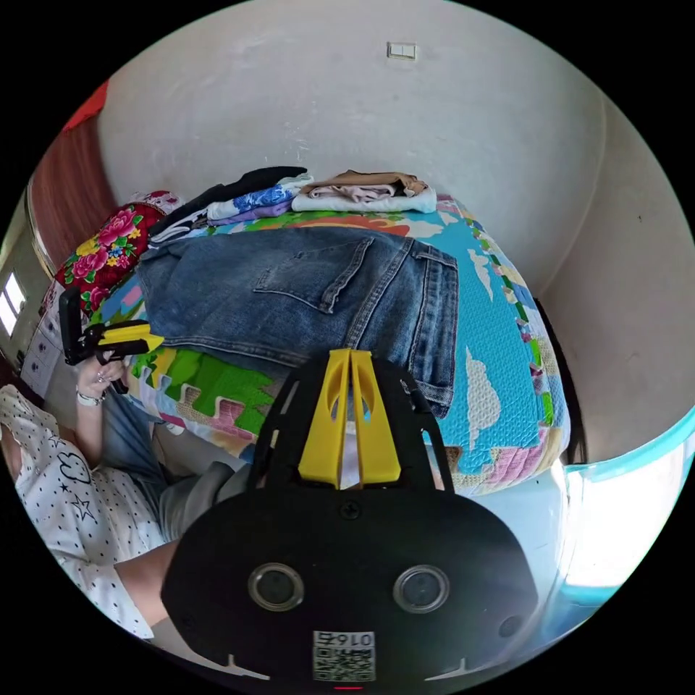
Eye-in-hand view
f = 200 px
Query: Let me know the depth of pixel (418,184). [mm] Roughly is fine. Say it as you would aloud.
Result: five hundred twenty-one millimetres
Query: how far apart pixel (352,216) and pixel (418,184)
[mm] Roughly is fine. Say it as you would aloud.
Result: two hundred fifty-six millimetres
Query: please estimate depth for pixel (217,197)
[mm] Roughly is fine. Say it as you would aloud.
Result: six hundred seventy-four millimetres
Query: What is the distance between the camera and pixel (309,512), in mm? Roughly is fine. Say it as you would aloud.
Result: forty-four millimetres
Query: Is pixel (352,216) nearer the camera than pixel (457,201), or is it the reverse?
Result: pixel (352,216)
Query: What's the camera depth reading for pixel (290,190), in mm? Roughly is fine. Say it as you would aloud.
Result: six hundred fifty-seven millimetres
